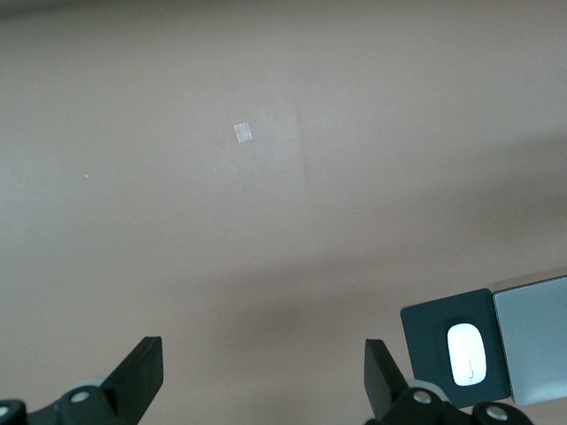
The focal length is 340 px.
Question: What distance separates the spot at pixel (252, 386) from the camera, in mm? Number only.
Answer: 618

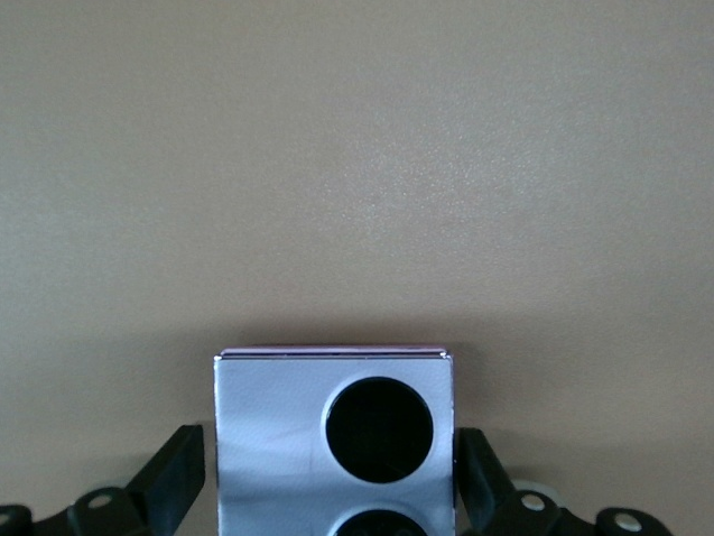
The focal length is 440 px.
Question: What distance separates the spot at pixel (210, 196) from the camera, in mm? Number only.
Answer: 148

